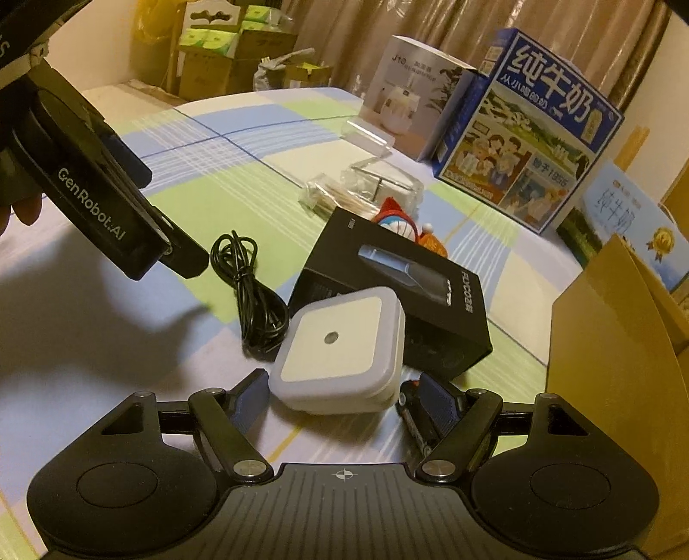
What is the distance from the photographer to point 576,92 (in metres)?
0.297

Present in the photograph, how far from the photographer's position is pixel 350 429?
16.3 cm

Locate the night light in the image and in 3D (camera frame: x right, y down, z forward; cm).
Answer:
(339,355), at (-0.1, 2.4, 13.3)

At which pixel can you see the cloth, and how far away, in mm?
(206, 181), 266 mm

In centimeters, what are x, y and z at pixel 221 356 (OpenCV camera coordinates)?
(-6.6, 3.2, 16.5)

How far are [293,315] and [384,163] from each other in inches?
9.23

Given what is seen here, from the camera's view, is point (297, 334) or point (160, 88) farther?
point (160, 88)

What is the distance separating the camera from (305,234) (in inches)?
10.29

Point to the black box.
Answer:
(400,293)

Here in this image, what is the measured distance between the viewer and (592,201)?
456 millimetres

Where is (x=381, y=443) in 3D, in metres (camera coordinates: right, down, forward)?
(0.021, 0.080, 0.164)

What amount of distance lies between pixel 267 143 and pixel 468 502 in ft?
1.299

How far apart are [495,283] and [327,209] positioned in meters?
0.191

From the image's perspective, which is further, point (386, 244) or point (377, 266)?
point (386, 244)

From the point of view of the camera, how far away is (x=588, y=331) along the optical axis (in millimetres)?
222

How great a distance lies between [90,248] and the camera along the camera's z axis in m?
0.174

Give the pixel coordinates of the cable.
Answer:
(249, 293)

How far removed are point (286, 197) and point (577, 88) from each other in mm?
435

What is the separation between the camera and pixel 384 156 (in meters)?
0.443

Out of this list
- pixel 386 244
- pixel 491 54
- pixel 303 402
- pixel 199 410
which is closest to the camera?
pixel 199 410

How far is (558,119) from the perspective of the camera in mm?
336
